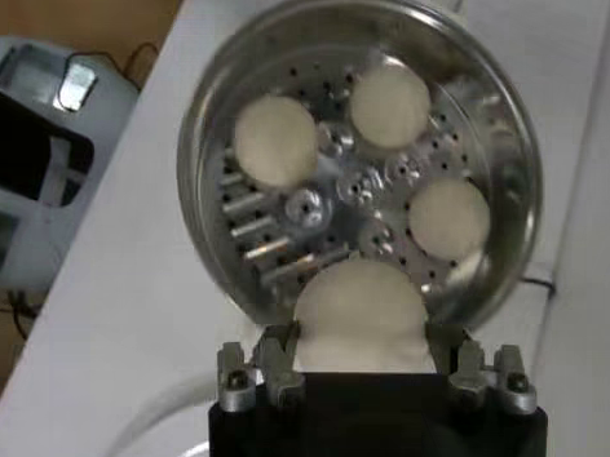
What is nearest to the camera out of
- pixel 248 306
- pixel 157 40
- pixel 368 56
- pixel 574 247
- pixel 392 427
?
pixel 392 427

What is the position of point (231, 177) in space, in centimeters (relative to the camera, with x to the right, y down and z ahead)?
(-6.4, -4.5, 38.3)

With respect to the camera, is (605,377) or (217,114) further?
(605,377)

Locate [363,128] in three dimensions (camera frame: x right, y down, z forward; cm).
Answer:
(5.6, -9.3, 39.3)

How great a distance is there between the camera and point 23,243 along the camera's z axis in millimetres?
968

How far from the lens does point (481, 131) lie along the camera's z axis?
0.40 metres

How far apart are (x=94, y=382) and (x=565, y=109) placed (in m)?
0.72

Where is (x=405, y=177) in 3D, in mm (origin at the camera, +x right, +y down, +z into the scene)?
(97, -49, 403)

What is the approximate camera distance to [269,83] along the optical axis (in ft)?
1.31

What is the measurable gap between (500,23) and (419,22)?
34.2 cm

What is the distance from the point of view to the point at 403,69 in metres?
0.39

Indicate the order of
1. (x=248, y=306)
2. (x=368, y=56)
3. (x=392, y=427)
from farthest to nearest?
(x=368, y=56)
(x=248, y=306)
(x=392, y=427)

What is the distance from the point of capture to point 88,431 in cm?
47.9

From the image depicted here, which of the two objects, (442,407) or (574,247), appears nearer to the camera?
(442,407)

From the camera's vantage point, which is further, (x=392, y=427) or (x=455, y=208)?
(x=455, y=208)

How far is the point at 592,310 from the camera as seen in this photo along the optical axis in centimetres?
48.4

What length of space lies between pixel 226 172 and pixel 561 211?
481mm

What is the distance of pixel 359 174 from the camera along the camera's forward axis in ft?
1.31

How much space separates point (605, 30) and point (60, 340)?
879 millimetres

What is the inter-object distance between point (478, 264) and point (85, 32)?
138.1cm

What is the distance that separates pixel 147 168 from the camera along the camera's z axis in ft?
1.73

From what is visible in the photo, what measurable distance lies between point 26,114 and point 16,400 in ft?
2.03

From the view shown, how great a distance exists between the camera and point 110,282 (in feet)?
1.66
